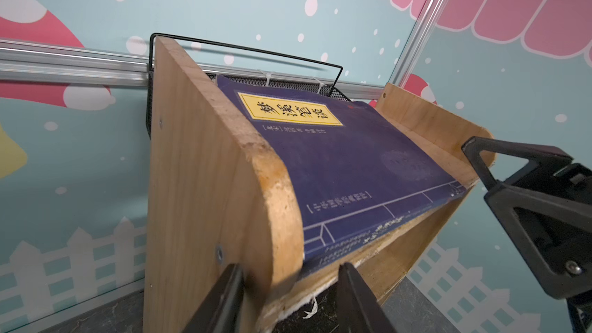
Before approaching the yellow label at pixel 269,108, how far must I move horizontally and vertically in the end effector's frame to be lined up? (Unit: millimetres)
left by 13 millimetres / up by 28 millimetres
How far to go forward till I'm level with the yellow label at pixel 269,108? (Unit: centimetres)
11.3 centimetres
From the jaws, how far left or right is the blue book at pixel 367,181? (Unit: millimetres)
right by 55 millimetres
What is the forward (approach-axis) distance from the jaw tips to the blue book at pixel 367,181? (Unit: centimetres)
7.0 centimetres
